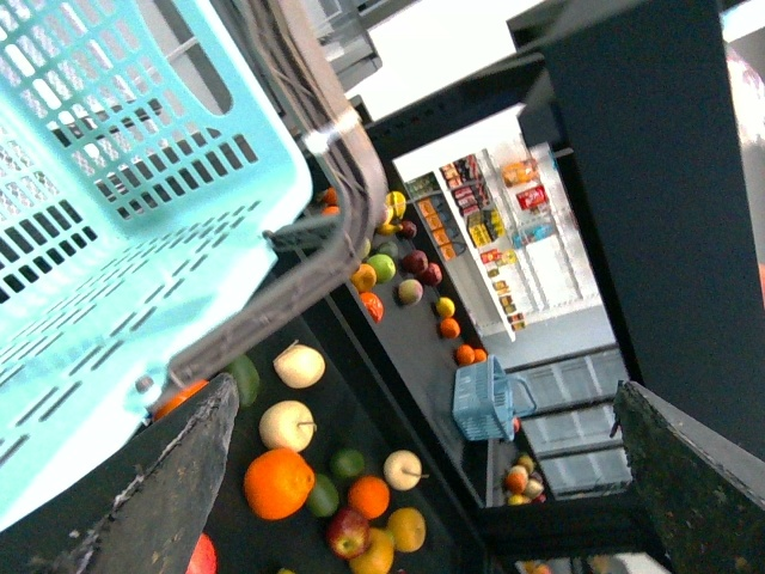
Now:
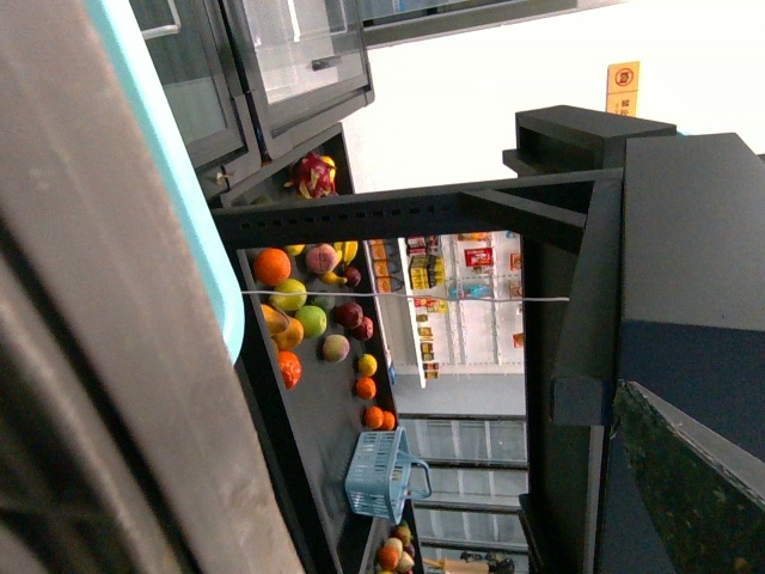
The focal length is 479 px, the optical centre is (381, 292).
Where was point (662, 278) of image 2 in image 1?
[572, 21]
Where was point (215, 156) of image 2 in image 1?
hidden
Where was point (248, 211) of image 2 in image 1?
hidden
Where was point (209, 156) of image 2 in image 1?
hidden
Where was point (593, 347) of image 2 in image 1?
[545, 93]
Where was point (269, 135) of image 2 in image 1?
hidden
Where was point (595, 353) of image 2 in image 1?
[546, 94]
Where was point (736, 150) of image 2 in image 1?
out of view
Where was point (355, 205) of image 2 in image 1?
[380, 125]
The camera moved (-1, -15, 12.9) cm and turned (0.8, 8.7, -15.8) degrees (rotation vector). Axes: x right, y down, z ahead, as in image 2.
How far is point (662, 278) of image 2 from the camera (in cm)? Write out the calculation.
In image 1: (572, 21)
Lens distortion: small
With the camera's turn undone = (572, 21) rotated by (-0.8, -8.7, 15.8) degrees = (552, 93)
Parallax in y = 93 - 278 = -185 px
Pixels from centre = 93 - 292 = -199 px
Depth = (focal length * move down - pixels from centre * move ahead) / parallax = (479 * (-15) - (-199) * 12.9) / (-185) = (-7185 - (-2567.1)) / (-185) = -4617.9 / (-185) = 25.0 cm
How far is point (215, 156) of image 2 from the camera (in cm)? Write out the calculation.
In image 1: hidden, so can't triangulate
Depth ~ 62.4 cm
